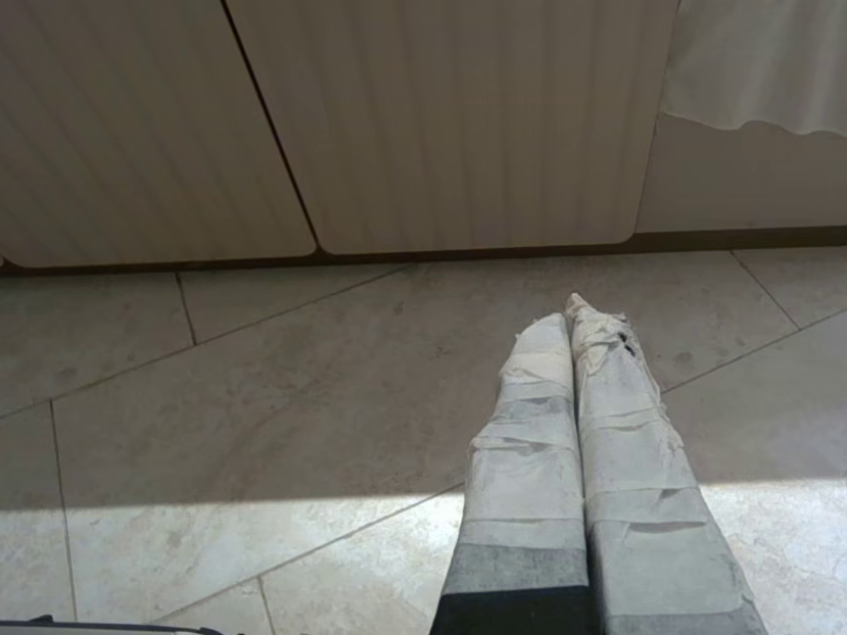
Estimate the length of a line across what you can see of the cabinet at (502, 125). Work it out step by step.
Physical size: about 41.5 cm
Edge pixels: (275, 125), (653, 125)
Size in pixels = 653 - 275 = 378 px
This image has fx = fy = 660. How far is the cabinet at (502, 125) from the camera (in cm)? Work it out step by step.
Distance from the camera = focal length * physical size / size in pixels = 660 * 41.5 / 378 = 72.5 cm
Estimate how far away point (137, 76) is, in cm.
65.7
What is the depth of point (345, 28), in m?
0.623
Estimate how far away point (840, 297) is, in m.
0.905
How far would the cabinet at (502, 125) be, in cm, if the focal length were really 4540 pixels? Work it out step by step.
Distance from the camera = focal length * physical size / size in pixels = 4540 * 41.5 / 378 = 498.4 cm
